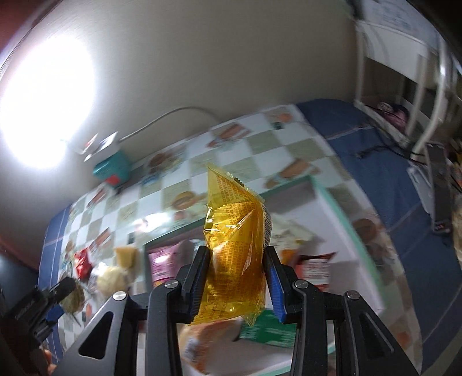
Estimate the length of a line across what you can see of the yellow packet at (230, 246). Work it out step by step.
Physical span ≈ 3.6 cm
Edges: (206, 244), (262, 250)
Span in pixels = sqrt((262 - 206)^2 + (250 - 244)^2) = 56 px
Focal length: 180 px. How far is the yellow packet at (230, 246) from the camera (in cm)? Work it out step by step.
Distance = focal length * physical span / span in pixels = 180 * 3.6 / 56 = 11.6 cm
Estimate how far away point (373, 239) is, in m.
0.201
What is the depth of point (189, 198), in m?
0.324
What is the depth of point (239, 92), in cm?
37.4
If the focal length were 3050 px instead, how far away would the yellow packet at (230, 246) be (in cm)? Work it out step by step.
Distance = focal length * physical span / span in pixels = 3050 * 3.6 / 56 = 196.1 cm
